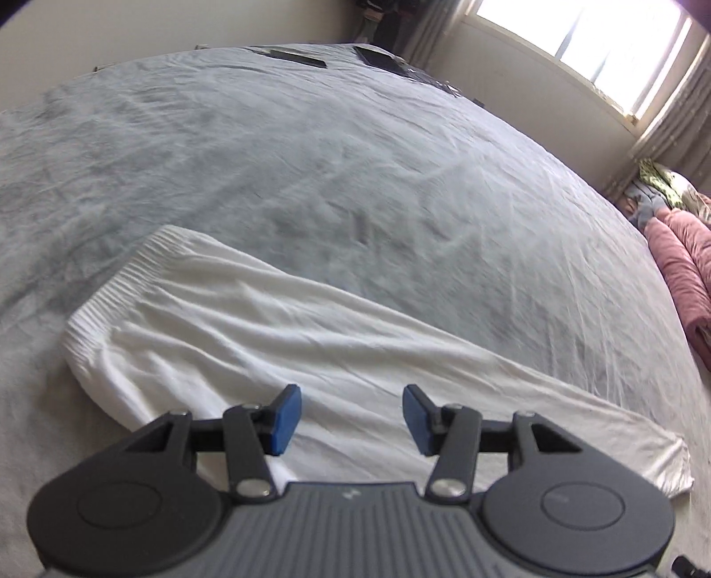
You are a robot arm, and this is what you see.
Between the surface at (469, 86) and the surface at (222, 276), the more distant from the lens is the surface at (469, 86).
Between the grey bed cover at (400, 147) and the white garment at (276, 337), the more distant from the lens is the grey bed cover.
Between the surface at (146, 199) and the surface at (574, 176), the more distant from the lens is the surface at (574, 176).
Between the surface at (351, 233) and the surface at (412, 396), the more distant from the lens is the surface at (351, 233).
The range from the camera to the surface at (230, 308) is 18.8 centimeters.
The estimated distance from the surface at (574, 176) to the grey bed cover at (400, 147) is 98.4 centimeters.
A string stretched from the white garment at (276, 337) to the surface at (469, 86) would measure 238.6 centimeters.
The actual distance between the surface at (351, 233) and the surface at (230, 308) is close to 13.9 centimeters.
